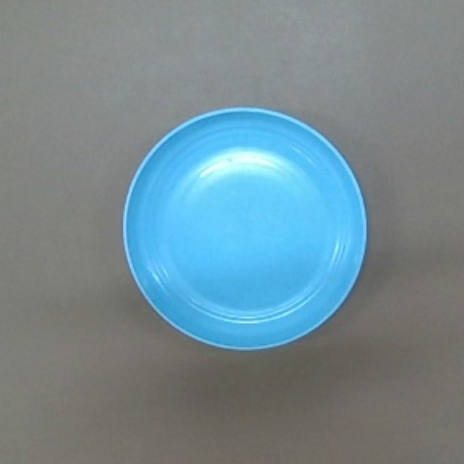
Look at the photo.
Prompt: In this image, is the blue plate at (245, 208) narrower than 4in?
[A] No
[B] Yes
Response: [A]

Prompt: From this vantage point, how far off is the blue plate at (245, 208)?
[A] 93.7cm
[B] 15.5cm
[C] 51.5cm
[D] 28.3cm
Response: [C]

